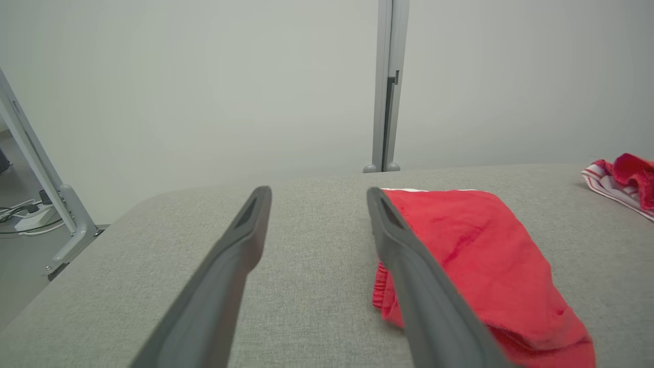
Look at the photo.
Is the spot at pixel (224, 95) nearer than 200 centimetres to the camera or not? Yep.
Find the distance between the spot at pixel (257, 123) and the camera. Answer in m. 0.706 metres.
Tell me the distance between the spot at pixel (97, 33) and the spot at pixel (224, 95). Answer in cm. 33.2 centimetres.
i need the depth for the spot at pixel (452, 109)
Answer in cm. 68.9 centimetres.
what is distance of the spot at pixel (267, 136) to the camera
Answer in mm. 725 millimetres.
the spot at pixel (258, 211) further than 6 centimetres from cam Yep.
